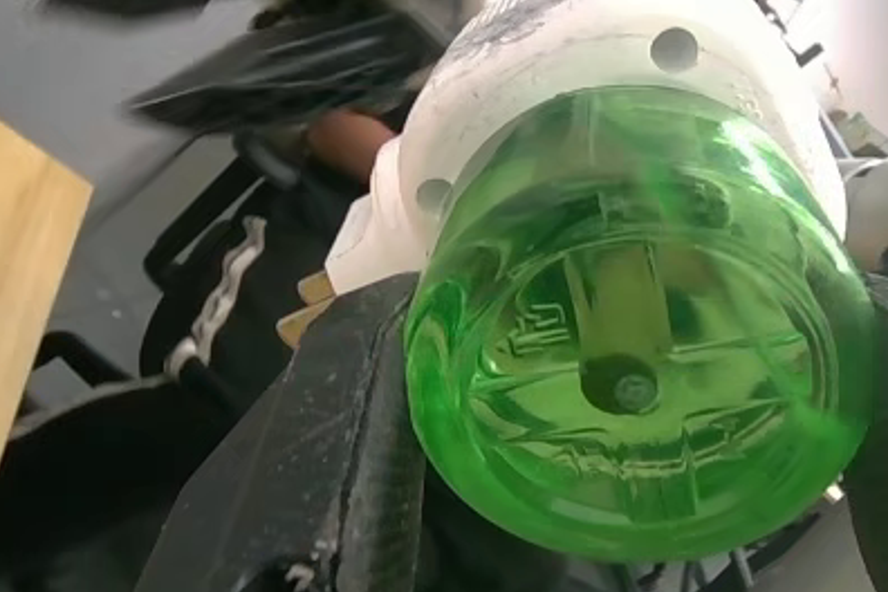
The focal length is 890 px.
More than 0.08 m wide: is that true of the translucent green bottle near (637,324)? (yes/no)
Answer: No
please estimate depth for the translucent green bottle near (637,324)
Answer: 8.0 cm
